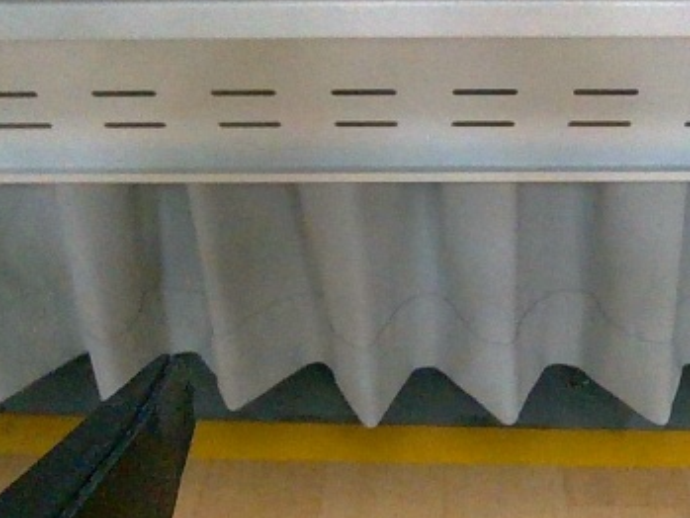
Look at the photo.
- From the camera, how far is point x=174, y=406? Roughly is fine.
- 98 mm
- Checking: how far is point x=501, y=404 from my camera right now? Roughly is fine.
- 750 mm
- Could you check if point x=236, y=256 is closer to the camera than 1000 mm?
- Yes
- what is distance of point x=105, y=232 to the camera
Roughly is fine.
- 742 mm
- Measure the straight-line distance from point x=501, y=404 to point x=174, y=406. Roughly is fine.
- 684 mm
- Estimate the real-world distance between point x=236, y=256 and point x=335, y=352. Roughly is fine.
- 135 mm
